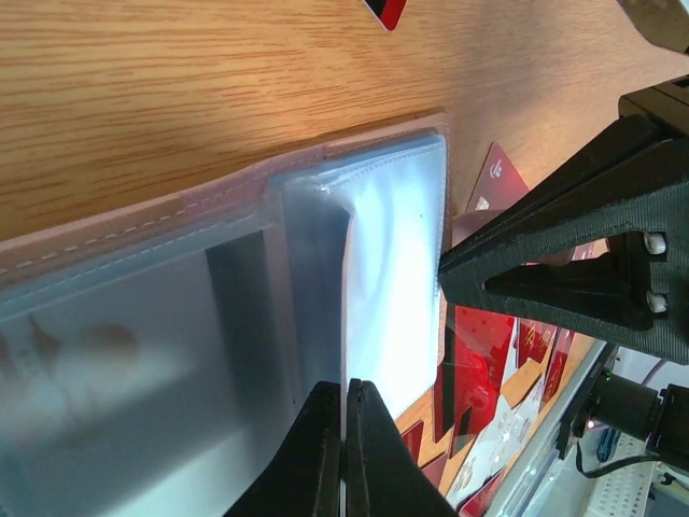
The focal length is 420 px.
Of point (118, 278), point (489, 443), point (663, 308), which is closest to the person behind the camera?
point (118, 278)

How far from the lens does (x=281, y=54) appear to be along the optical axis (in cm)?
9.1

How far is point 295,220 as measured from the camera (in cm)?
9.9

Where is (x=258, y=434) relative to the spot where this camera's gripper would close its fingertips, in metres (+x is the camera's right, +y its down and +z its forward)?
(-0.023, 0.016, 0.020)

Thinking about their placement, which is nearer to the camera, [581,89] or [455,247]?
[455,247]

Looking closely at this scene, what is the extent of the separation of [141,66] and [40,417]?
0.207ft

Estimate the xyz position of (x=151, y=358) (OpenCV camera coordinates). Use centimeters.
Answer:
(-3.8, 2.1, 8.5)

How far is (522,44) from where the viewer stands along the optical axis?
6.63 inches

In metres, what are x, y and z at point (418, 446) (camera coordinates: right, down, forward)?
(0.036, 0.090, 0.198)

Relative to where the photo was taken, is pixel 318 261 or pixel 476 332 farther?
pixel 476 332

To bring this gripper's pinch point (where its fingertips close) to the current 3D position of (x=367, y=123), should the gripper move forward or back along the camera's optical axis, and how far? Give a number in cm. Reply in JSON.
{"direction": "forward", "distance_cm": 2.1}

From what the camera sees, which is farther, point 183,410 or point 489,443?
point 489,443

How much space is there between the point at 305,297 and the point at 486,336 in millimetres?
147

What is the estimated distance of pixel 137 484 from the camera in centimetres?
9.0

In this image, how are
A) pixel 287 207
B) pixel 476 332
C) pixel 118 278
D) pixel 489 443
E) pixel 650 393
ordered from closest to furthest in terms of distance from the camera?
pixel 118 278 < pixel 287 207 < pixel 476 332 < pixel 489 443 < pixel 650 393

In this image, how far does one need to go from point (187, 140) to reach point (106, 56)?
19mm

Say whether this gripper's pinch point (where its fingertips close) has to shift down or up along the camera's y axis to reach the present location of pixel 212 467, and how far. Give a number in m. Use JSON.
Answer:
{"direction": "down", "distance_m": 0.020}

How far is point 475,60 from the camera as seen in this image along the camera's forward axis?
0.146 metres

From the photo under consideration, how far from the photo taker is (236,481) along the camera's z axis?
0.375ft

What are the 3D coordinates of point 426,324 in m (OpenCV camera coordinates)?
(0.031, 0.025, 0.150)

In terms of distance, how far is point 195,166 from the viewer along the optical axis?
3.29 inches

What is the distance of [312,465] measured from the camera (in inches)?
2.39

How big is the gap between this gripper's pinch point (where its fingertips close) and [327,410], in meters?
0.018

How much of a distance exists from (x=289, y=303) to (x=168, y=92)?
55 mm

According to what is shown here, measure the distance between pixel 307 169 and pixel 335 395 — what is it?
0.167ft

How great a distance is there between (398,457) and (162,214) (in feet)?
0.197

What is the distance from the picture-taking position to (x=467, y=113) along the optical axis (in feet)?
0.499
